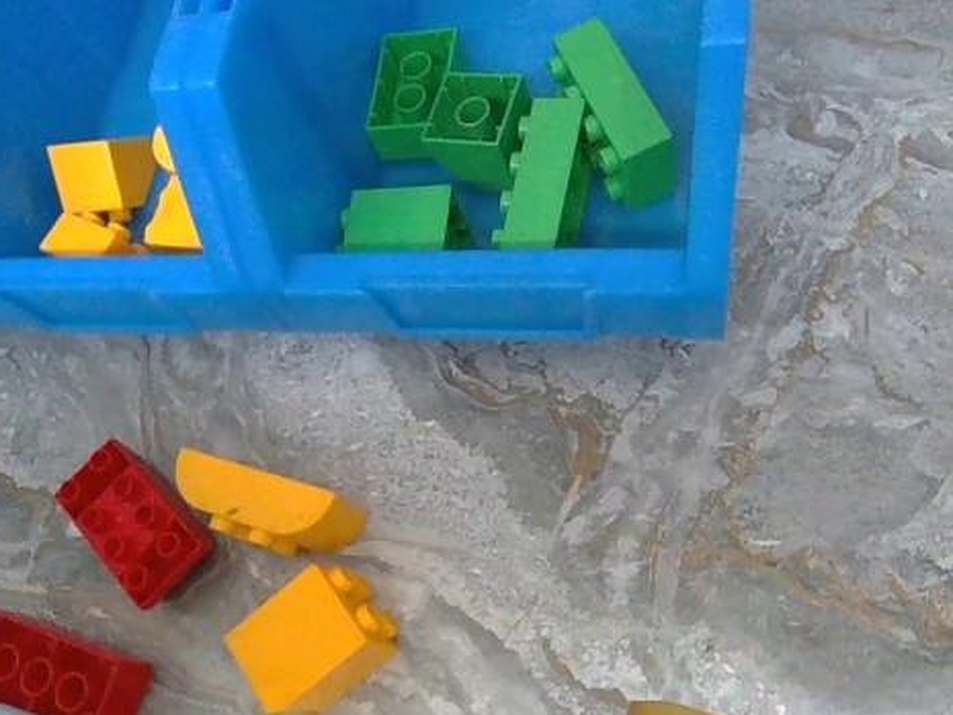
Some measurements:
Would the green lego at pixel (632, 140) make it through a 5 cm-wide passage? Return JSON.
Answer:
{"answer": true}
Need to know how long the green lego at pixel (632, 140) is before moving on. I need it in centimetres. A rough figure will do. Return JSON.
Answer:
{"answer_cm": 7}
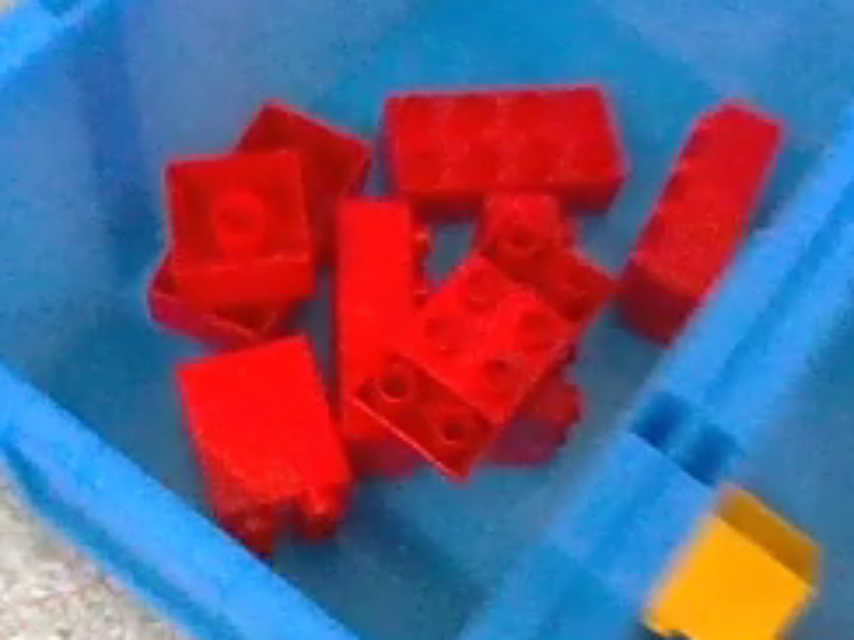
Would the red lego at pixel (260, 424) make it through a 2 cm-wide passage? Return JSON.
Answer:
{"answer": false}
